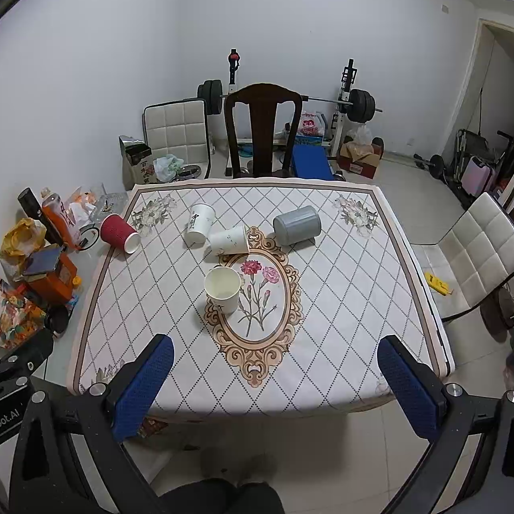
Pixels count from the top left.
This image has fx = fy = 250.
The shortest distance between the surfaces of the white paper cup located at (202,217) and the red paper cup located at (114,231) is 13.9cm.
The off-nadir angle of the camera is 38 deg.
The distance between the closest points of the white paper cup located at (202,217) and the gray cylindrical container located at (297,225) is 16.1cm.
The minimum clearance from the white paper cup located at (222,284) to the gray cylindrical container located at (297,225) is 16.9cm.
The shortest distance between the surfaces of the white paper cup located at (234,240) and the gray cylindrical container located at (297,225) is 8.0cm.
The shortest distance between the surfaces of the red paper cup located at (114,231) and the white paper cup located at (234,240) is 21.3cm.
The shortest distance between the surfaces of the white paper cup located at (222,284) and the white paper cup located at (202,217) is 15.1cm.
